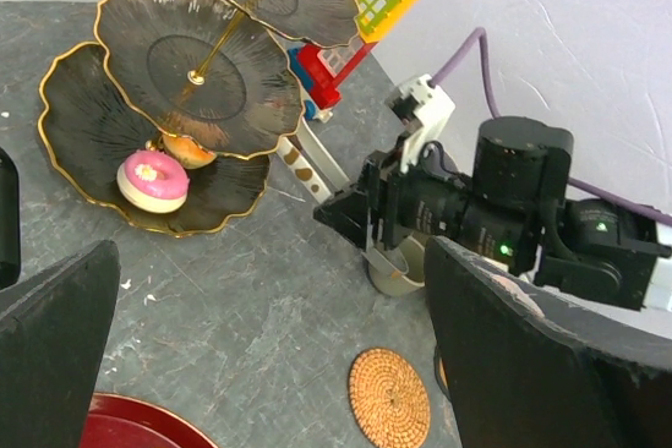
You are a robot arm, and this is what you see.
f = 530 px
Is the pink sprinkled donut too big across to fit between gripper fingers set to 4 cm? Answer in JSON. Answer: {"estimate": true}
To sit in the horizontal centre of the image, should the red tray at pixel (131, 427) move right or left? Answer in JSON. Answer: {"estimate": "right"}
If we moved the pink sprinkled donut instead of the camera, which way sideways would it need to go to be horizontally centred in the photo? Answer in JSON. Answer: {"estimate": "right"}
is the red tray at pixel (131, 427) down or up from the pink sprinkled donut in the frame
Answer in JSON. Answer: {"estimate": "down"}
